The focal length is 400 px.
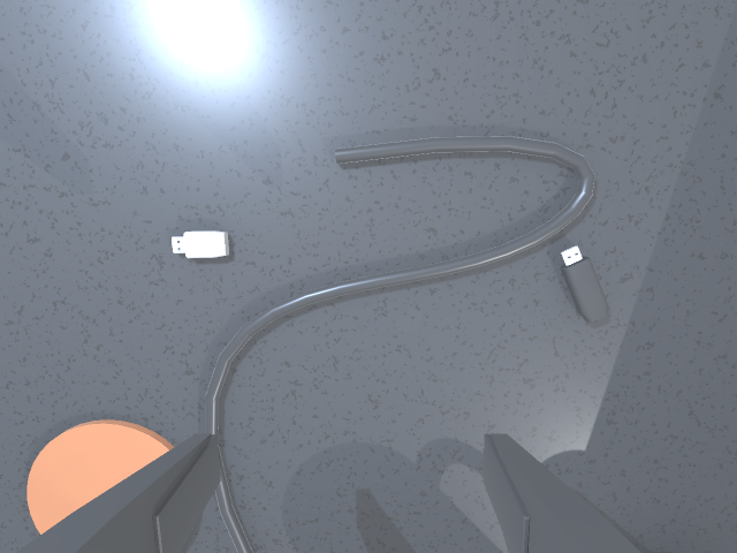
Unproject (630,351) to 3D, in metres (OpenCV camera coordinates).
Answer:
(0.135, 0.039, 0.206)

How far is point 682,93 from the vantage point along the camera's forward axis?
7.35 inches

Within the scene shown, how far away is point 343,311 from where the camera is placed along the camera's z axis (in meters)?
0.205

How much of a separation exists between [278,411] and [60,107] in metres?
0.183

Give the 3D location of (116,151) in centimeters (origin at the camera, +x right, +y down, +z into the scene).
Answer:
(-12.2, -6.0, 19.4)

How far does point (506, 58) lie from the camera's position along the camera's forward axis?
18.5cm

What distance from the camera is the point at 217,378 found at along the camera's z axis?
204 mm

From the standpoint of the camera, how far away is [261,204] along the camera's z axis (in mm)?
197

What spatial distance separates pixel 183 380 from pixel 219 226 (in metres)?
0.084

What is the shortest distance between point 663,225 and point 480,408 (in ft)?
0.422

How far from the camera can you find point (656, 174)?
192mm

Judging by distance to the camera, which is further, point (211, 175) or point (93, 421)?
point (93, 421)

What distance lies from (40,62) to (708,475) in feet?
1.304

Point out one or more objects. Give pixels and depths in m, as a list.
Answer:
- coaster [86,467]: 0.216 m
- plug [202,244]: 0.194 m

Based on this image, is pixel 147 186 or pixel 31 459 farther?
pixel 31 459

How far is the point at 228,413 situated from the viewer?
0.214m

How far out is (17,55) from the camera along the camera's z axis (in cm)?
18.7
